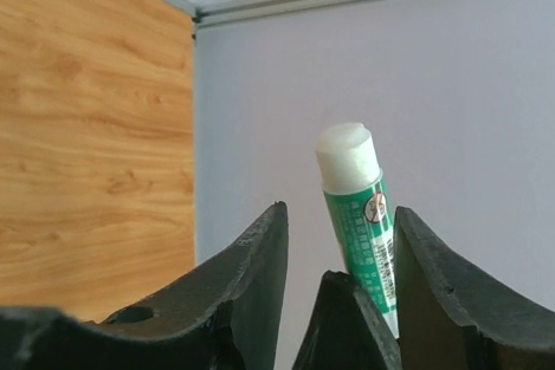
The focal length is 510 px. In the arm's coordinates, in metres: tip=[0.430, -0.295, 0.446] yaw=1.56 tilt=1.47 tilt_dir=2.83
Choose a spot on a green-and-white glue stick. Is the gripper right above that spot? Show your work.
Green-and-white glue stick: at (344, 147)
Going straight down, the gripper lands: left of the picture
Offset right in the picture ~ -0.007 m (measured in the arm's xy plane; from this camera angle, the point appears right of the landing spot)
Offset up in the picture ~ 0.019 m
Picture right, in the arm's axes = (cos(yaw), sin(yaw)) = (cos(1.56), sin(1.56)) = (0.011, 1.000)
Picture up, in the arm's axes = (-sin(yaw), cos(yaw)) = (-1.000, 0.011)
Move = offset right * picture right + offset up * picture up = -0.007 * (0.011, 1.000) + 0.019 * (-1.000, 0.011) = (-0.019, -0.007) m
Target = tip + move = (0.430, -0.295) + (-0.019, -0.007) = (0.411, -0.302) m
Distance to move = sqrt((-0.019)**2 + (-0.007)**2) = 0.02025 m
Lined up (within 0.02 m)? 0.02025 >= 0.02, so no
